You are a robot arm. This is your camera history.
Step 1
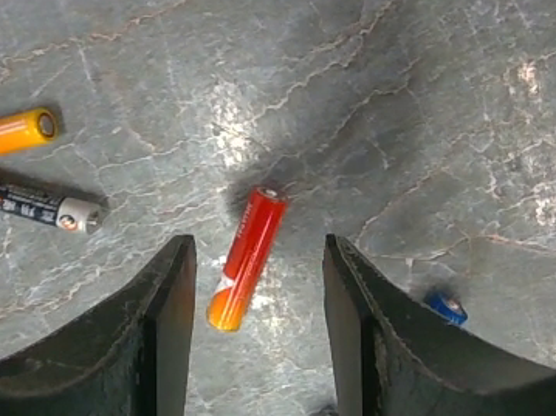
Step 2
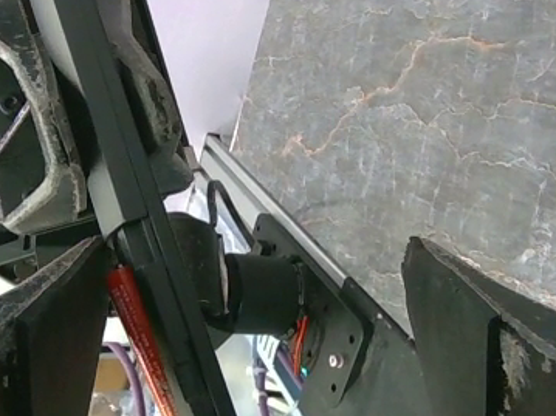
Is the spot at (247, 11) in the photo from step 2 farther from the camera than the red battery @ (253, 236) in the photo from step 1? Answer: yes
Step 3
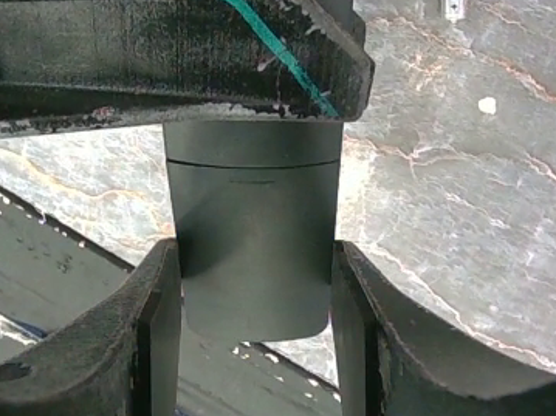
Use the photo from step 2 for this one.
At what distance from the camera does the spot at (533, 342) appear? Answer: about 8.6 cm
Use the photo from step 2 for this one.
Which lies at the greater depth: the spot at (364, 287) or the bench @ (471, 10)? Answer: the spot at (364, 287)
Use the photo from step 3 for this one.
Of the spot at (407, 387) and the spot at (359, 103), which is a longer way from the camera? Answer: the spot at (359, 103)
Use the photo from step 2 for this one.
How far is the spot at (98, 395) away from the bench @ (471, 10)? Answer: about 65.8 cm
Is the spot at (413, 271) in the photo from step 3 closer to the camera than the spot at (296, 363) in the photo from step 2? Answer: yes
